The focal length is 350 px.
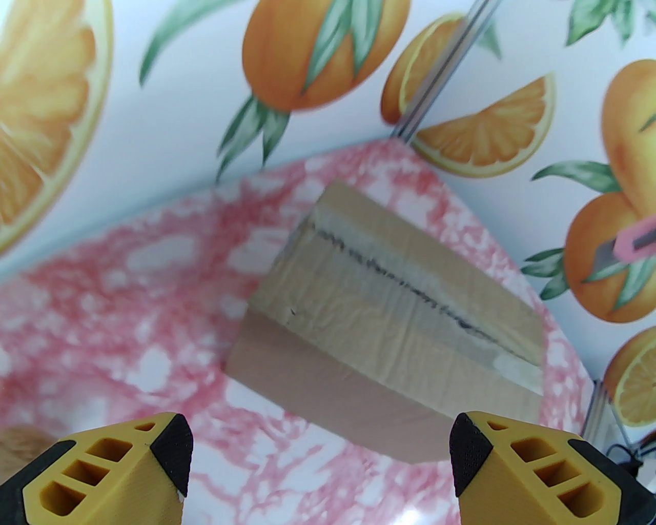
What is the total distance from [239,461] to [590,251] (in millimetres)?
667

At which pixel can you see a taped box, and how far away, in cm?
(390, 327), 20.1 cm

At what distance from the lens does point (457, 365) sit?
0.675 ft

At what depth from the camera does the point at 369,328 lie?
196mm

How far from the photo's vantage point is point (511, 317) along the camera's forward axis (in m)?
0.247

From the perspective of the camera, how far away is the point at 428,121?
0.663 metres

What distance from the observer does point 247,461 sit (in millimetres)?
275

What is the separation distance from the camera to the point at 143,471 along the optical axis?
6.1 cm

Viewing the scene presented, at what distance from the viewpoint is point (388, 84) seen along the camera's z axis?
53.3 centimetres

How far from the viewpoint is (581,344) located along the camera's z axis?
562 millimetres

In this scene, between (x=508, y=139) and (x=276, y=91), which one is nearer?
(x=276, y=91)

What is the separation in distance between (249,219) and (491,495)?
40.5 cm

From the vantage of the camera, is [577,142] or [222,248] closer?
[222,248]

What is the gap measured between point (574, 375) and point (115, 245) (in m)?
0.788

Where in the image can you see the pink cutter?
(628, 246)

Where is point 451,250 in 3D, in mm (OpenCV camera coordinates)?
(105, -11, 262)

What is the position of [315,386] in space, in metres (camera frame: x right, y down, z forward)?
(-0.002, 0.084, 0.230)

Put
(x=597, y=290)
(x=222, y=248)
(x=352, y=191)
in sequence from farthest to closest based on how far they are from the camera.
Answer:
(x=597, y=290) > (x=222, y=248) > (x=352, y=191)

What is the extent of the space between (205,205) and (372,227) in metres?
0.256
